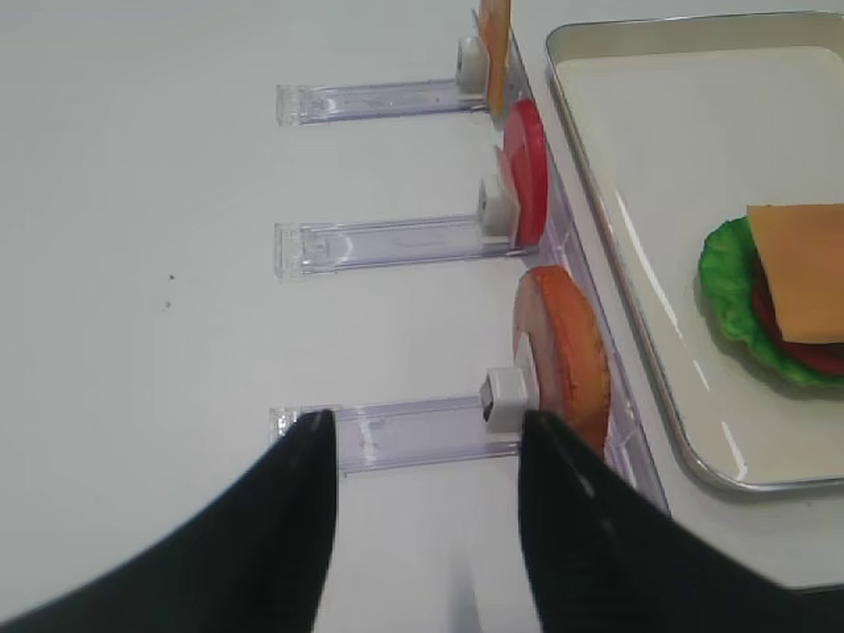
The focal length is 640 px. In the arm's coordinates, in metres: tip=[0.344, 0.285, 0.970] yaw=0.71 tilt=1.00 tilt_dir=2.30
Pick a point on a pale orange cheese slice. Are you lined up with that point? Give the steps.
Pale orange cheese slice: pixel (798, 238)
Spot straight below the gripper: (440, 623)
Gap right in the picture ≈ 0.195 m
Gap up in the picture ≈ 0.174 m
Picture right, in the arm's axes = (cos(yaw), sin(yaw)) = (cos(0.71), sin(0.71)) = (0.758, 0.652)
Picture up, in the arm's axes = (-sin(yaw), cos(yaw)) = (-0.652, 0.758)
Move = gap right · picture right + gap up · picture up = 0.195 · (0.758, 0.652) + 0.174 · (-0.652, 0.758) = (0.034, 0.259) m
Target = tip + move = (0.344, 0.285) + (0.034, 0.259) = (0.378, 0.544) m
Distance to move = √(0.034² + 0.259²) = 0.261 m
Lined up (within 0.02 m)? 0.261 ≥ 0.02, so no
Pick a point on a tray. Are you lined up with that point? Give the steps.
Tray: pixel (699, 119)
Spot straight below the gripper: (440, 623)
Gap right in the picture ≈ 0.193 m
Gap up in the picture ≈ 0.322 m
Picture right, in the arm's axes = (cos(yaw), sin(yaw)) = (cos(0.71), sin(0.71)) = (0.758, 0.652)
Picture up, in the arm's axes = (-sin(yaw), cos(yaw)) = (-0.652, 0.758)
Move = gap right · picture right + gap up · picture up = 0.193 · (0.758, 0.652) + 0.322 · (-0.652, 0.758) = (-0.064, 0.370) m
Target = tip + move = (0.344, 0.285) + (-0.064, 0.370) = (0.280, 0.655) m
Distance to move = √((-0.064)² + 0.370²) = 0.375 m
Lined up (within 0.02 m)? 0.375 ≥ 0.02, so no
